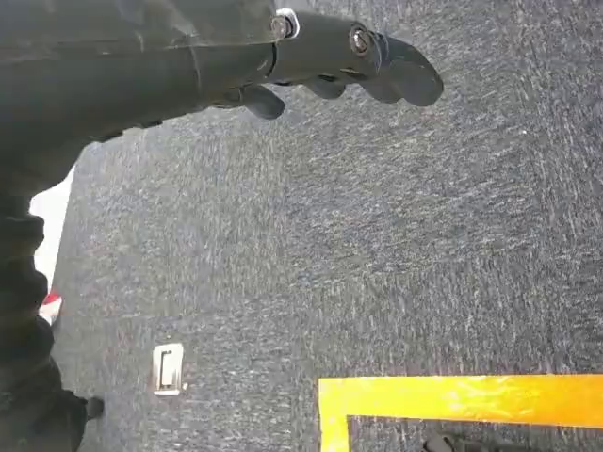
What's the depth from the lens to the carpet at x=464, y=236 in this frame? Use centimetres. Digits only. 58.1
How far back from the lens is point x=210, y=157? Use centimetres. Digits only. 106.6
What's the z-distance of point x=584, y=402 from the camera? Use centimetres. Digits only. 42.9
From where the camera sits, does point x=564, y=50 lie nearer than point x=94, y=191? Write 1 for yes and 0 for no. 1
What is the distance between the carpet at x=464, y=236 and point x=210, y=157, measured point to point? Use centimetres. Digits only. 70.1
